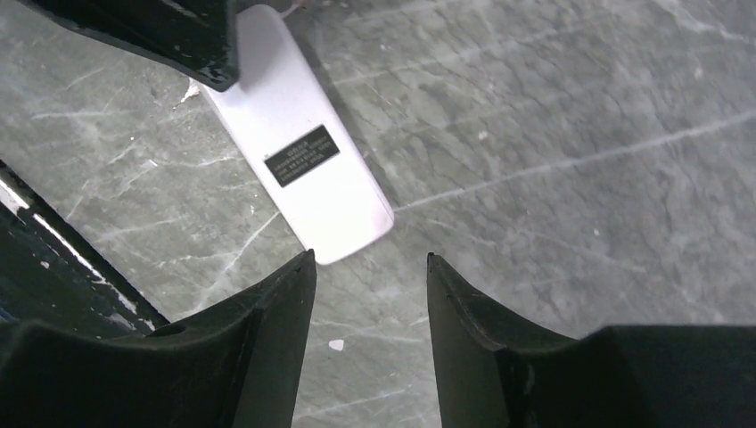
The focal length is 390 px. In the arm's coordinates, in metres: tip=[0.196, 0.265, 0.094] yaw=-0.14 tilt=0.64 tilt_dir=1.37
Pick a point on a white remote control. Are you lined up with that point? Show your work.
White remote control: pixel (274, 111)
Going straight down, the gripper lands at: (370, 218)
Error right in the image ≈ -0.049 m
Error up in the image ≈ 0.058 m
Image right, in the arm's axes = (cos(yaw), sin(yaw)) = (cos(-0.14), sin(-0.14)) = (0.990, -0.140)
Image up, in the arm's axes = (-sin(yaw), cos(yaw)) = (0.140, 0.990)
Move = error right × image right + error up × image up = -0.049 × (0.990, -0.140) + 0.058 × (0.140, 0.990) = (-0.040, 0.064) m
New position = tip + move = (0.196, 0.265) + (-0.040, 0.064) = (0.156, 0.329) m
Length of the move = √((-0.040)² + 0.064²) = 0.075 m
Lined up (within 0.02 m)? 0.075 ≥ 0.02, so no
